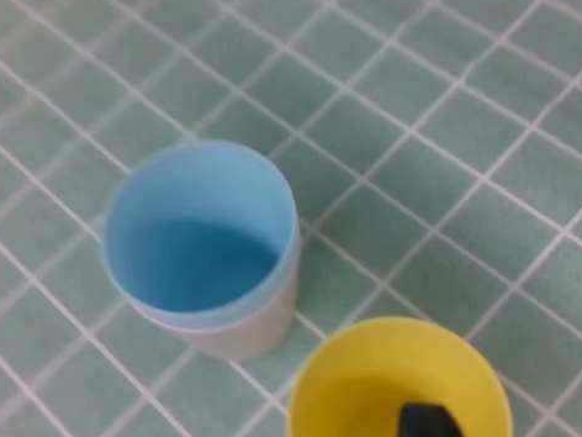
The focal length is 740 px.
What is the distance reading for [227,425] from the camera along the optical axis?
35.2cm

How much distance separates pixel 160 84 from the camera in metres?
0.451

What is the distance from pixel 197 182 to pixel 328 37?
16.9 cm

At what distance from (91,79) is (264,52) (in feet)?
0.354

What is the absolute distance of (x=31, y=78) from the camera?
0.465 metres

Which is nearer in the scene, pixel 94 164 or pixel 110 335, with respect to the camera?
pixel 110 335

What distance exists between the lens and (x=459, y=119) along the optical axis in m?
0.418

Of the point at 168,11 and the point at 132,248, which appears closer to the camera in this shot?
the point at 132,248

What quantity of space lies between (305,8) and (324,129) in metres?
0.090

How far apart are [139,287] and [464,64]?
23.1 centimetres

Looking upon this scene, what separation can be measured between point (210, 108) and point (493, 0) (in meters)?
0.177

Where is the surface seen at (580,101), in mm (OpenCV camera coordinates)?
(155, -63, 417)

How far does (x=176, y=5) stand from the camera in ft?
1.569

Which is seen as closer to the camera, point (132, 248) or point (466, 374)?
point (466, 374)

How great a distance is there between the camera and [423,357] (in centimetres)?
29.9

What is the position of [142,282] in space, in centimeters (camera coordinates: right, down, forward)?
(-6.6, 2.8, 32.7)

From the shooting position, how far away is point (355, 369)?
0.306m

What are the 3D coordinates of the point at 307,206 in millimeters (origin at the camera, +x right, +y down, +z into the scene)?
(9, -6, 401)

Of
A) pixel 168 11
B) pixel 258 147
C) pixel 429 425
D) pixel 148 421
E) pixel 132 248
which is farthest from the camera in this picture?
pixel 168 11

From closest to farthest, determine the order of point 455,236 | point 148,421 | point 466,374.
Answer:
1. point 466,374
2. point 148,421
3. point 455,236

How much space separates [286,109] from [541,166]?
14.2 cm

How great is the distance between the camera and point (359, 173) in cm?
40.8

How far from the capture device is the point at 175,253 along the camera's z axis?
0.360m
